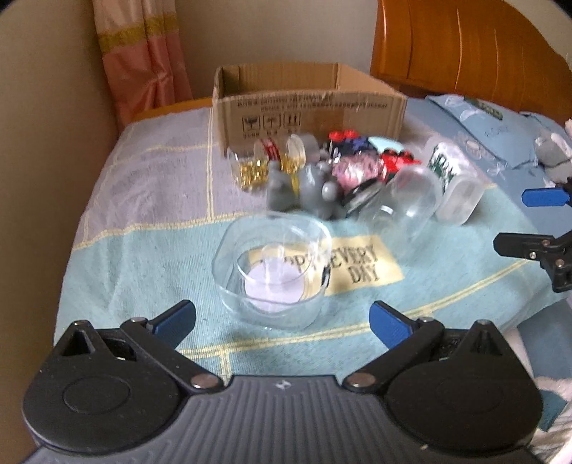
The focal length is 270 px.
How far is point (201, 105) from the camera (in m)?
0.442
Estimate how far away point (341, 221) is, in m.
0.240
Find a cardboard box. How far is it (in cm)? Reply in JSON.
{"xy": [261, 100], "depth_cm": 26.3}
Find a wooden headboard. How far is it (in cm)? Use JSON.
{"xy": [461, 65], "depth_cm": 71.1}
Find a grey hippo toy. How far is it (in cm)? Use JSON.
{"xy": [312, 189], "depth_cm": 22.0}
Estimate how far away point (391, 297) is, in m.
0.187
